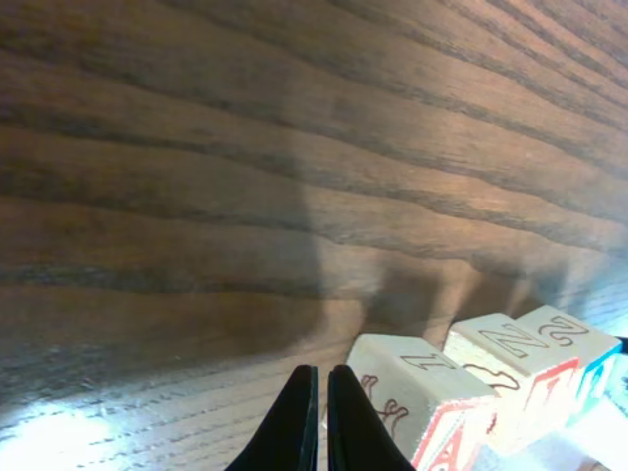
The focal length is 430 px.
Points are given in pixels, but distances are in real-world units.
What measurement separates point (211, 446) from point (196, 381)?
0.02 metres

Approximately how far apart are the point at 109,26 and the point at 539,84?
0.11m

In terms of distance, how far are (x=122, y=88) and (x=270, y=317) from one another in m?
0.06

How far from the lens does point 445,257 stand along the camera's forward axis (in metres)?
0.12

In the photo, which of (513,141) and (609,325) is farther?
(609,325)

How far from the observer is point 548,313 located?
0.551ft

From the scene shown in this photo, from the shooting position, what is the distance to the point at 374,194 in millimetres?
101

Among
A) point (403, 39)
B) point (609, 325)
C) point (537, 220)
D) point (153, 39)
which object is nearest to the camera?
point (153, 39)

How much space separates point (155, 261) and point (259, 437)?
0.118 ft

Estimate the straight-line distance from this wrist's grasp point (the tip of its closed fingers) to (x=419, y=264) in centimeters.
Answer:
4.6

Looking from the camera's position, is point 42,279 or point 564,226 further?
point 564,226

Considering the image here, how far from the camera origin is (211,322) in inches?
3.48

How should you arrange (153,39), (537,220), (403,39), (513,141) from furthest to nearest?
(537,220)
(513,141)
(403,39)
(153,39)

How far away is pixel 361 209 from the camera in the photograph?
0.10m

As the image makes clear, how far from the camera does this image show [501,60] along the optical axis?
0.11 metres

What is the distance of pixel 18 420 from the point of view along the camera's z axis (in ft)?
0.24

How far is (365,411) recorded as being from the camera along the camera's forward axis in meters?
0.07

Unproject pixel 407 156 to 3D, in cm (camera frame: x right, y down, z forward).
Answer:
(2.3, -1.9, 10.3)

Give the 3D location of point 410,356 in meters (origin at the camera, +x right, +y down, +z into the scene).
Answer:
(0.024, 0.031, 0.108)

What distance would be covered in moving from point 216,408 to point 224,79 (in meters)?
0.07

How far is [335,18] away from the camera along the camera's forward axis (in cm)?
8.0

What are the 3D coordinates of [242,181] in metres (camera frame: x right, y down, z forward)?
(-0.014, -0.010, 0.082)

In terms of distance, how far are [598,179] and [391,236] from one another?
109 millimetres

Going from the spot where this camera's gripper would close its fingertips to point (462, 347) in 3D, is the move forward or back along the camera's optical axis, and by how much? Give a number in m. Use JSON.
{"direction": "forward", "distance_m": 0.038}

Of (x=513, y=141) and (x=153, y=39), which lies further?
(x=513, y=141)

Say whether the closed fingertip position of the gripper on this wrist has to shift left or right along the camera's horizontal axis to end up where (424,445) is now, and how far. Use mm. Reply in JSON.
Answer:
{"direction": "right", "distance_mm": 24}

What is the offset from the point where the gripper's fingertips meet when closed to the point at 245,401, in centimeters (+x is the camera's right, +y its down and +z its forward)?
(-1.7, 0.5, 0.6)
